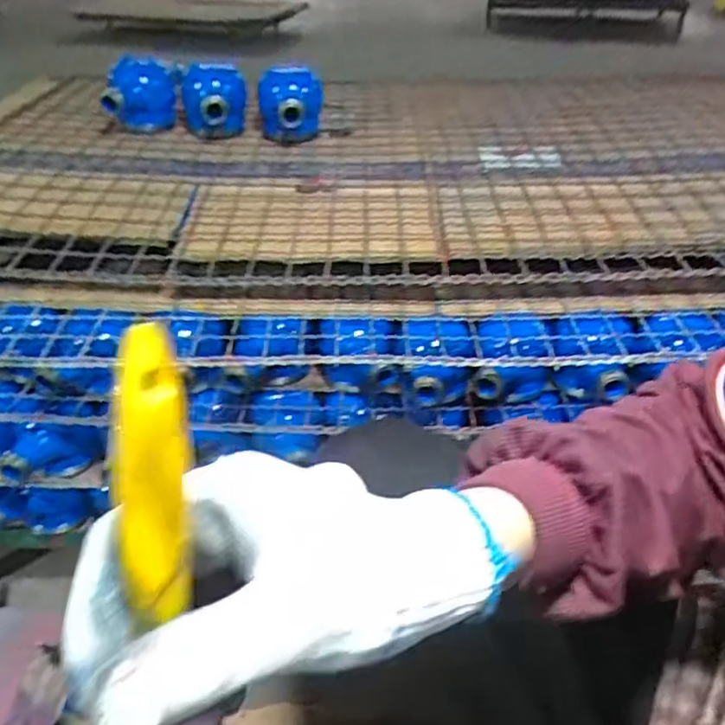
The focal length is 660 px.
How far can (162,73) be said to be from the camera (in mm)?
831

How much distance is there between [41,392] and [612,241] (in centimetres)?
63.0

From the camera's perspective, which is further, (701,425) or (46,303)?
(46,303)

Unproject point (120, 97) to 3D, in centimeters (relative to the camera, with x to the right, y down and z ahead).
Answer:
(-29.9, -32.8, 81.6)

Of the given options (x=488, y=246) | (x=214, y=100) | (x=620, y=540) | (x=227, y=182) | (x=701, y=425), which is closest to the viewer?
(x=620, y=540)

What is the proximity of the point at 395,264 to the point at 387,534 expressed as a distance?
0.46 m

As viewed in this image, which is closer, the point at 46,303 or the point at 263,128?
the point at 46,303

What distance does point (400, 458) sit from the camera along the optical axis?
472mm

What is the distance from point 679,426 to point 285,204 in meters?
0.51

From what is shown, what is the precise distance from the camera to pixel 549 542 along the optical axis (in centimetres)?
28.6

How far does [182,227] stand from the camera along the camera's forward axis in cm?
67.5

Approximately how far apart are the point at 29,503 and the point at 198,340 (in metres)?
0.30

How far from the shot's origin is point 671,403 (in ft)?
1.12

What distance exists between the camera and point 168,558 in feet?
0.59

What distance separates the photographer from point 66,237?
642 millimetres

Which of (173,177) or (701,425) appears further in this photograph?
(173,177)

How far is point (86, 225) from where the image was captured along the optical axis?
66.6 cm

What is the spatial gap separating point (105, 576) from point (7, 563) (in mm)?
904

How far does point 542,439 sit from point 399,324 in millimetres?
433

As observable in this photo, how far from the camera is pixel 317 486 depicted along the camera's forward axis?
0.788 ft

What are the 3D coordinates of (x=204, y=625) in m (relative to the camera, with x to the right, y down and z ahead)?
(-0.045, 0.075, 0.188)

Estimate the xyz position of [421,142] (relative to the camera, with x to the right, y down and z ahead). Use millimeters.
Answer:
(82, -303, 908)

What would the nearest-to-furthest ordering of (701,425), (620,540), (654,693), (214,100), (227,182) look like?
1. (620,540)
2. (701,425)
3. (654,693)
4. (227,182)
5. (214,100)
